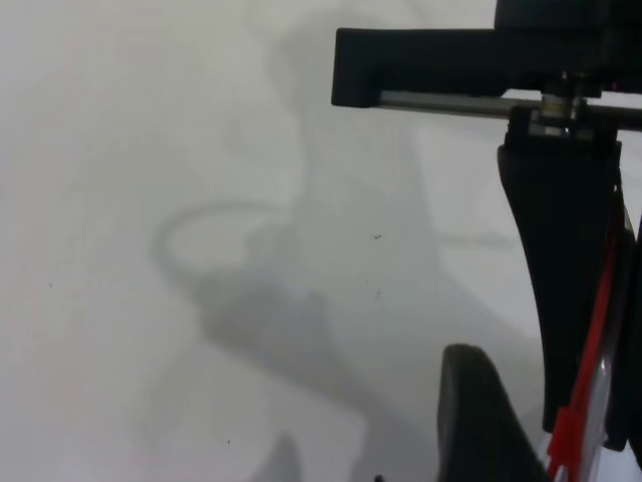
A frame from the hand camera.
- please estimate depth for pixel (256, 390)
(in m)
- 0.252 meters
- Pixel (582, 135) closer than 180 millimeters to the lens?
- yes
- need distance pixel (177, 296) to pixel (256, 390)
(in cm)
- 5.3 centimeters
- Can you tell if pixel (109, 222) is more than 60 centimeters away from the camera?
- no
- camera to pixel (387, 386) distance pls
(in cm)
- 26.3 centimeters
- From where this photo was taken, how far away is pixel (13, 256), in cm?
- 25.9 centimeters
